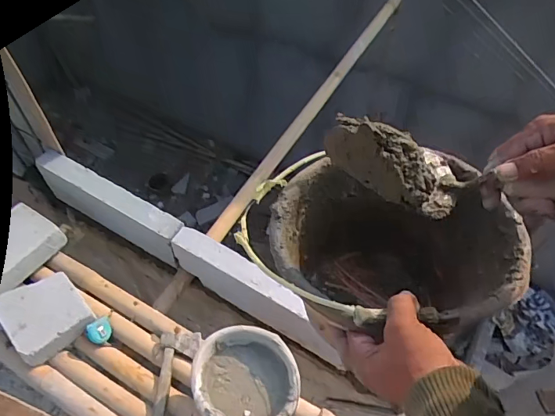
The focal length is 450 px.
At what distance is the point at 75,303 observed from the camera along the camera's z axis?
51.17 inches

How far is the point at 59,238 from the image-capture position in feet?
4.527

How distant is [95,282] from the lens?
1407 mm

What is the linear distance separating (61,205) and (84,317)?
64.4 centimetres

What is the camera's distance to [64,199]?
1.635 meters

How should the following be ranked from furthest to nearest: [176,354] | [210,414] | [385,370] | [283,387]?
[176,354] → [283,387] → [210,414] → [385,370]

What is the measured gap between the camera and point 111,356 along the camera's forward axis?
127.2cm

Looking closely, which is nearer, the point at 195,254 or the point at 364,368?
the point at 364,368

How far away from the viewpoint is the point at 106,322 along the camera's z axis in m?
1.284

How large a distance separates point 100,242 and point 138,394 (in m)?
0.618

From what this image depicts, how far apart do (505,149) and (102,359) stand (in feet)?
3.938

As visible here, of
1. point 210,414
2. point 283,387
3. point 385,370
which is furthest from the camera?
point 283,387

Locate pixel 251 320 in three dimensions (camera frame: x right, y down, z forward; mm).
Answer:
(-83, 360, 1448)

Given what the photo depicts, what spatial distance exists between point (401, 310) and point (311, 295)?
93mm

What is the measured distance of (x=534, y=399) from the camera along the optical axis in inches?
18.20

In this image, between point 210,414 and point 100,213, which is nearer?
point 210,414

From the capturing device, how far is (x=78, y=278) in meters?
1.411

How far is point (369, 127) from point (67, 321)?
45.86 inches

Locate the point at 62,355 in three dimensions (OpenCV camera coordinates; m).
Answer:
(-0.595, 0.408, 1.248)

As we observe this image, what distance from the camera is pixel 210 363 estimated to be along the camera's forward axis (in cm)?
115.4

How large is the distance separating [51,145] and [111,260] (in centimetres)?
57.7

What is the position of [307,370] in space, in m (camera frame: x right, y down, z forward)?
(0.104, 0.568, 1.578)
